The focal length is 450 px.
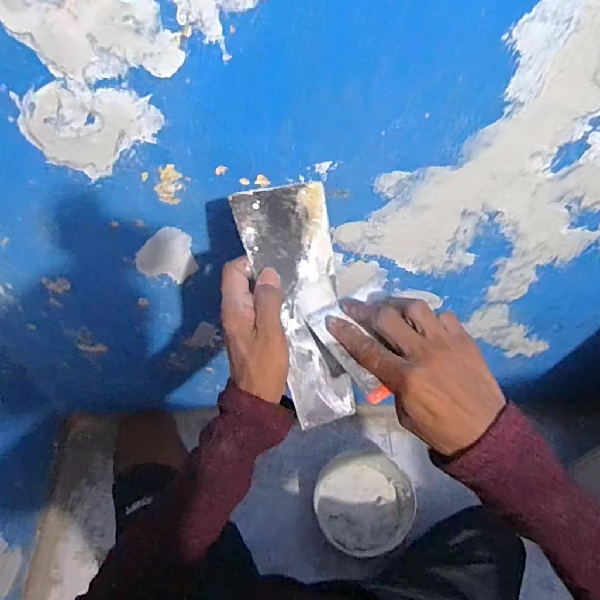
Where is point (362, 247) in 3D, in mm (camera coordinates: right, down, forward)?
(77, -65, 554)

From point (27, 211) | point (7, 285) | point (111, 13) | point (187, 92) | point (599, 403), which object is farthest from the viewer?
point (599, 403)

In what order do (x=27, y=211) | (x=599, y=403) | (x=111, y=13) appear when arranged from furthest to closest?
(x=599, y=403) > (x=27, y=211) > (x=111, y=13)

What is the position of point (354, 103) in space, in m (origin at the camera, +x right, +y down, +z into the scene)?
(0.048, -0.172, 0.395)

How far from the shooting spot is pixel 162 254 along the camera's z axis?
554 mm

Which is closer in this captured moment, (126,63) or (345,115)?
(126,63)

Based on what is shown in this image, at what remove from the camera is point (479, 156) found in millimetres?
445

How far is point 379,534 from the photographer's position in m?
0.843

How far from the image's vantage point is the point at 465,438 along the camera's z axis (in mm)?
313

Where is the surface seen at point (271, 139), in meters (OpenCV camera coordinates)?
(-0.027, -0.151, 0.424)

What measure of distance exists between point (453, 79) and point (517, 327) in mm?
477

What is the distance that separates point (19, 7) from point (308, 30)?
0.688ft

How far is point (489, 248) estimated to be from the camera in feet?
1.839

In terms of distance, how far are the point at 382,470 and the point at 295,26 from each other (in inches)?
31.79

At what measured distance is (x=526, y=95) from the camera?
39.3 centimetres

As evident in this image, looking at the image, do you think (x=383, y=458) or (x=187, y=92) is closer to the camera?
(x=187, y=92)

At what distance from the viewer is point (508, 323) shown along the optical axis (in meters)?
0.719

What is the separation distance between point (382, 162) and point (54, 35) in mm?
297

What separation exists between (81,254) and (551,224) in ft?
1.849

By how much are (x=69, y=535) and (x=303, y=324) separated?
2.545 ft

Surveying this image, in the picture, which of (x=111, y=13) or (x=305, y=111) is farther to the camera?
(x=305, y=111)

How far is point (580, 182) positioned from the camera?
478mm

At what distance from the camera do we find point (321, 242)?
409 mm
